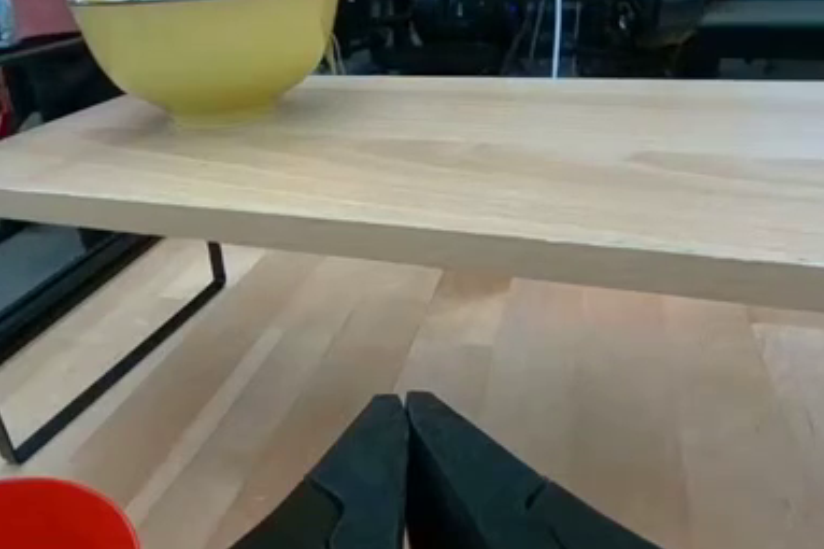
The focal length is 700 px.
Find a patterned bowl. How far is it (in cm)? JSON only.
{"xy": [207, 41], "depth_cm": 25.6}
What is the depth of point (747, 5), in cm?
104.9
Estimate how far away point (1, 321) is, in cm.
45.5
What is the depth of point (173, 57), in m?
0.256
